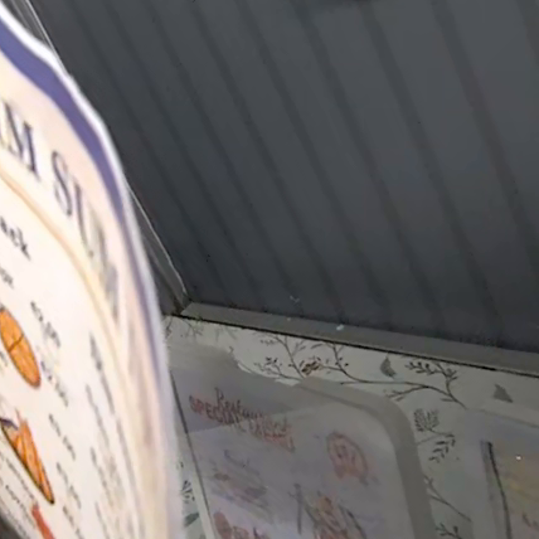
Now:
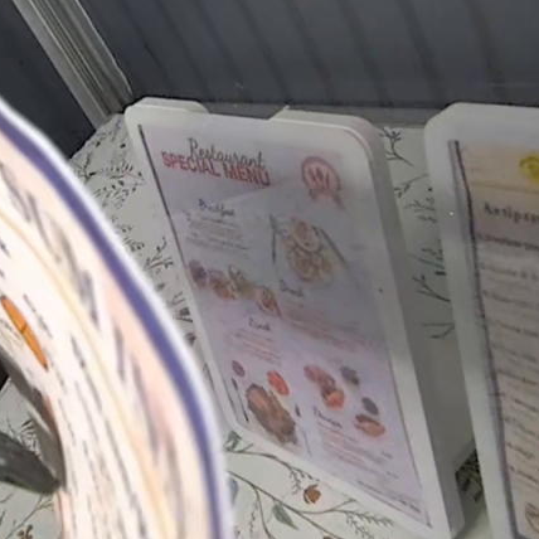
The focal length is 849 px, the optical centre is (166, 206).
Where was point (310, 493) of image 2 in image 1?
out of view
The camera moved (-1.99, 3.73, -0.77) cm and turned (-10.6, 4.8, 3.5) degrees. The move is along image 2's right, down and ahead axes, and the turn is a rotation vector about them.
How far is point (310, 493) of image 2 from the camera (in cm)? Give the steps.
Match in image 1: out of view, so can't triangulate
Depth ≈ 49.0 cm
